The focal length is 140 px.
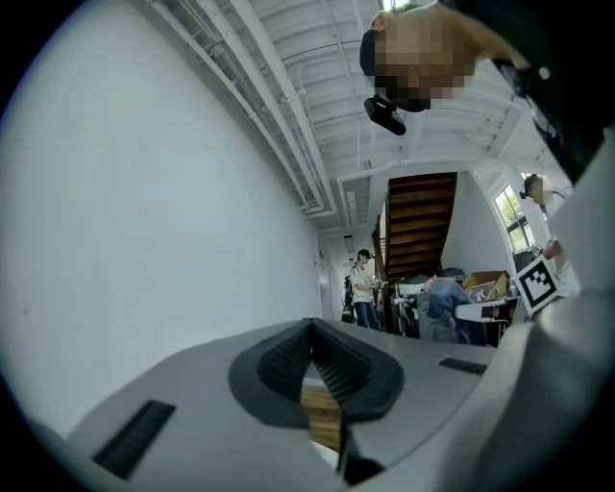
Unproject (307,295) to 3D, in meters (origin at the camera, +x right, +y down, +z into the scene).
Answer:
(0.003, 0.631, 1.837)

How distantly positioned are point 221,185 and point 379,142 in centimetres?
178.6

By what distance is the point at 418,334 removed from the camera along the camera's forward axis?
1.080 m

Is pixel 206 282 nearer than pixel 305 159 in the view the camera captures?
Yes

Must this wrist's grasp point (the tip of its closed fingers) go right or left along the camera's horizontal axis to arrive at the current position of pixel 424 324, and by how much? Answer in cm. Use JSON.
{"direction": "right", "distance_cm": 111.3}

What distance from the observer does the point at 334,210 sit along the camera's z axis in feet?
7.317

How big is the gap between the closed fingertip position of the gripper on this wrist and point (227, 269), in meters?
0.748

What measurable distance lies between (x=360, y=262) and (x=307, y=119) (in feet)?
6.326

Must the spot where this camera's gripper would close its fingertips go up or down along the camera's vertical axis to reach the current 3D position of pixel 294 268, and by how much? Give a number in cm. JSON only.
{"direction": "down", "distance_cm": 18.5}

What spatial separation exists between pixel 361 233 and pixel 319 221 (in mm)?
1129

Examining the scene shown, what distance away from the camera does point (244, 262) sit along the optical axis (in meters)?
0.862

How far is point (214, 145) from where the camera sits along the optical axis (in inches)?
27.43

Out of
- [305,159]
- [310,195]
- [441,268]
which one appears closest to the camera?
[305,159]

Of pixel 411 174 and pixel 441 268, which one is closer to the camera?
pixel 411 174

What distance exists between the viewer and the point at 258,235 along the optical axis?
3.483 feet

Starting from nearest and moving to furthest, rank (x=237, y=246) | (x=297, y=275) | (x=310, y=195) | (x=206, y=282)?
(x=206, y=282), (x=237, y=246), (x=297, y=275), (x=310, y=195)

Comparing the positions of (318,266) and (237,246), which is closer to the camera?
(237,246)

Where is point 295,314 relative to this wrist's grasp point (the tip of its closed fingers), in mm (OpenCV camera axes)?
(-124, 644, 1304)

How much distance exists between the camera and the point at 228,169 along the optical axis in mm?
812

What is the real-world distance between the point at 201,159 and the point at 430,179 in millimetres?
2678

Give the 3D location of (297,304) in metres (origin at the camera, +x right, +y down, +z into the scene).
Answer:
(-0.102, 0.619, 1.511)

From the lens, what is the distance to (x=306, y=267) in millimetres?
1971

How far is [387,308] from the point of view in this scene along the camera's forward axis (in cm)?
276.7

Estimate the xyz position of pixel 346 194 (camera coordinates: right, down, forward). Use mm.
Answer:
(575, -765, 2000)

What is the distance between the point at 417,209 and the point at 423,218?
258 mm

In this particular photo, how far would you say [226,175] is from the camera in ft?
2.597

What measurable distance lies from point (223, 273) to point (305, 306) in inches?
49.41
